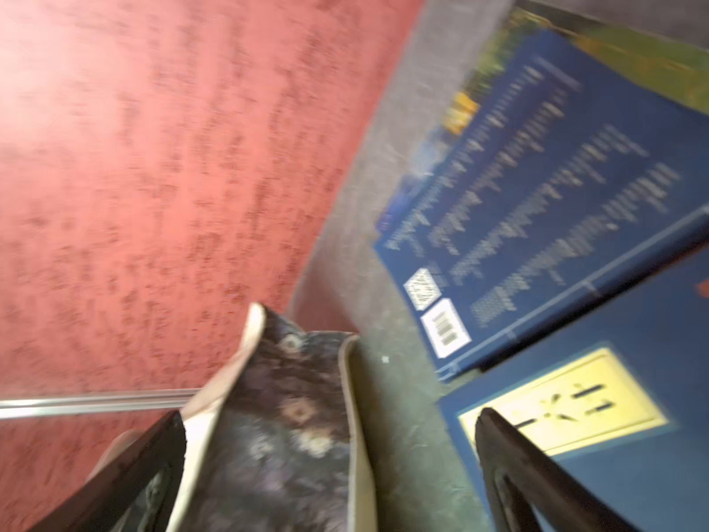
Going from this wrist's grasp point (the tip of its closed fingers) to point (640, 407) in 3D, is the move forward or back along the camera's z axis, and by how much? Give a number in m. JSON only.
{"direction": "forward", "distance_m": 0.041}

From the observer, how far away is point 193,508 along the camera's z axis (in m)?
0.230

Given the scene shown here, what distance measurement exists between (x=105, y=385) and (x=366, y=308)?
77.0 cm

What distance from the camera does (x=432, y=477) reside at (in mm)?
290

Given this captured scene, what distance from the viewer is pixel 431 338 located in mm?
245

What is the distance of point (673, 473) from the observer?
0.421 ft

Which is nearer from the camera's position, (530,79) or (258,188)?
(530,79)

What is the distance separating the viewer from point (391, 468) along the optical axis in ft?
1.099

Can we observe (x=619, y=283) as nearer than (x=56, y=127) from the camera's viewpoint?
Yes

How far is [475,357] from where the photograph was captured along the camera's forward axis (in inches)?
8.48

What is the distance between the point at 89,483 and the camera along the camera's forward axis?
61mm

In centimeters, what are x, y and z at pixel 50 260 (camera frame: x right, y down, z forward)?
(-51.3, -0.8, 45.2)

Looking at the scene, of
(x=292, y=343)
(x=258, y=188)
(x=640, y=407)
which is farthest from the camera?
(x=258, y=188)

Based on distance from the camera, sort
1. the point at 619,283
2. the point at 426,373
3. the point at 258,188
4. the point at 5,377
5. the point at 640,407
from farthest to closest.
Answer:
the point at 5,377 → the point at 258,188 → the point at 426,373 → the point at 619,283 → the point at 640,407

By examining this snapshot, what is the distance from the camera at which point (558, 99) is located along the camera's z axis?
17.5cm

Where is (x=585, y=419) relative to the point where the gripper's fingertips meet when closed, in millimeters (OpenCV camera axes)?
(115, 17, 56)

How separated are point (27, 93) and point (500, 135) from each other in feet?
1.661

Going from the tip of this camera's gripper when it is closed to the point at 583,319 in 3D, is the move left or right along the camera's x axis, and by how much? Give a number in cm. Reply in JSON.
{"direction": "right", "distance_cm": 11.5}

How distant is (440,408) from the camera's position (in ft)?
0.712

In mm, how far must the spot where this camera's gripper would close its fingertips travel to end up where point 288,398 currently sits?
240

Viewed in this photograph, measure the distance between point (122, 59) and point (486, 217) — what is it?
43.0 centimetres

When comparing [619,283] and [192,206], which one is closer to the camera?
[619,283]

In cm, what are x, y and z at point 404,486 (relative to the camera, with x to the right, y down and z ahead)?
(4.9, 21.2, 31.7)

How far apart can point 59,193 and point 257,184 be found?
28.4 centimetres

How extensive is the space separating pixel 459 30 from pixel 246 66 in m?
0.257

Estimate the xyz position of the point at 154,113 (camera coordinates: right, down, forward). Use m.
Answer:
(-0.268, -0.190, 0.371)

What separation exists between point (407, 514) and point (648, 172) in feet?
1.073
